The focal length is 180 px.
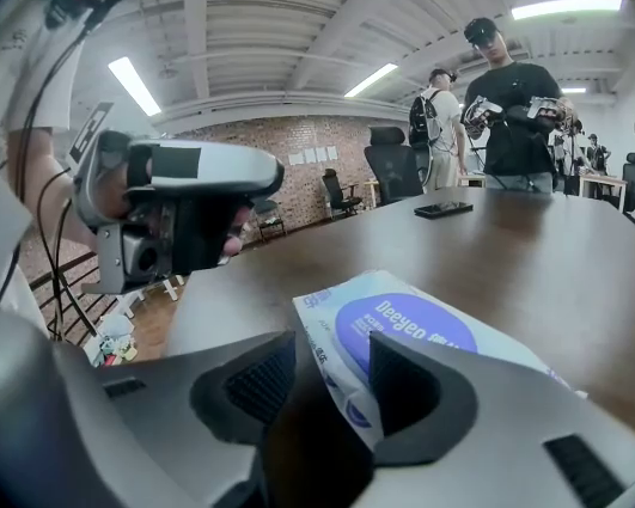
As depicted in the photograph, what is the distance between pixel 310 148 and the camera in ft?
11.570

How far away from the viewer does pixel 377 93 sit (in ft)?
10.710

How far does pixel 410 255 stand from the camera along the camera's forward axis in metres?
0.263

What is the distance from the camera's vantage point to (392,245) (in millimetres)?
308

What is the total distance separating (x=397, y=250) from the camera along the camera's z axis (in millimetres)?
288

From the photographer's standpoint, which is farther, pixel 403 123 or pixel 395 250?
pixel 403 123

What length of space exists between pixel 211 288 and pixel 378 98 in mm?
5334

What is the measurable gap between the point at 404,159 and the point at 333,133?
3.196 metres

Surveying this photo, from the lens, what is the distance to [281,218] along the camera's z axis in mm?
3646

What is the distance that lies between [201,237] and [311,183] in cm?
391.9

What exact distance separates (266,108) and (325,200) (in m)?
2.296

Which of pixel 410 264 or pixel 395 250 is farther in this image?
pixel 395 250

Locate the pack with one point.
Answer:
[421,320]

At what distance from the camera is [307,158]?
356.1cm

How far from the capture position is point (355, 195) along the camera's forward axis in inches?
169.27

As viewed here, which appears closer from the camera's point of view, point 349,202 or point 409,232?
point 409,232

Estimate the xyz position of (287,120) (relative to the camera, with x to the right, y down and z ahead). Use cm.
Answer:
(-64.2, -273.8, 315.3)

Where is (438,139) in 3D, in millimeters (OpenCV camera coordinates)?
(1073, -1022, 1241)
